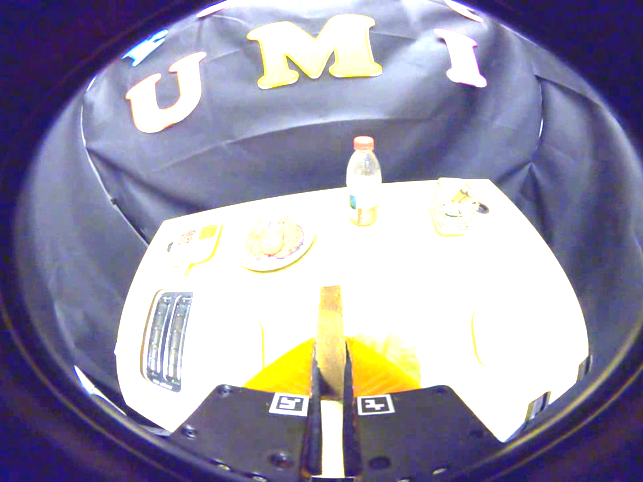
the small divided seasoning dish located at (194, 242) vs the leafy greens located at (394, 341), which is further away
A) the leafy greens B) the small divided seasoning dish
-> B
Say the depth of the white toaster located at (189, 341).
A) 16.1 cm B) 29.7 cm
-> A
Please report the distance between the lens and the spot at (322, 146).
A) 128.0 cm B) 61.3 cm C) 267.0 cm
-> B
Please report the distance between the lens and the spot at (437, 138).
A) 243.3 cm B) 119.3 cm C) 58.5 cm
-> C
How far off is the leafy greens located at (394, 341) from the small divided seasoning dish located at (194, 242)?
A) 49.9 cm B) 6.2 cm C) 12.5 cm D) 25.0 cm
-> A
